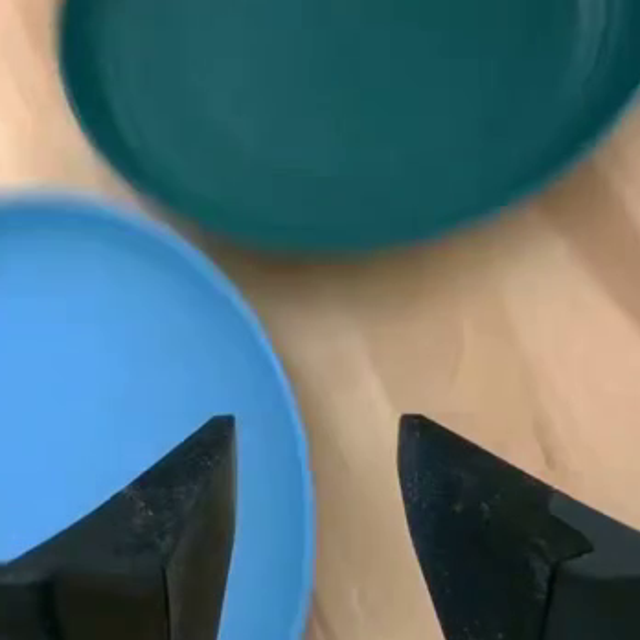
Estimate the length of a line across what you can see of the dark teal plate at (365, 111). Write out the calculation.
Real size ≈ 16.7 cm
Edges: (81, 126), (609, 126)
Apparent size = 609 - 81 = 528 px
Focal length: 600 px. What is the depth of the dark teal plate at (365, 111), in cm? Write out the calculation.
Distance = focal length × real size / apparent size = 600 × 16.7 / 528 = 19.0 cm
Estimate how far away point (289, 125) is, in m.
0.210
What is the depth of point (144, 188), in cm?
19.7
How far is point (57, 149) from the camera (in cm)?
23.2
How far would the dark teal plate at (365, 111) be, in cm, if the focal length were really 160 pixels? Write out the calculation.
Distance = focal length × real size / apparent size = 160 × 16.7 / 528 = 5.1 cm
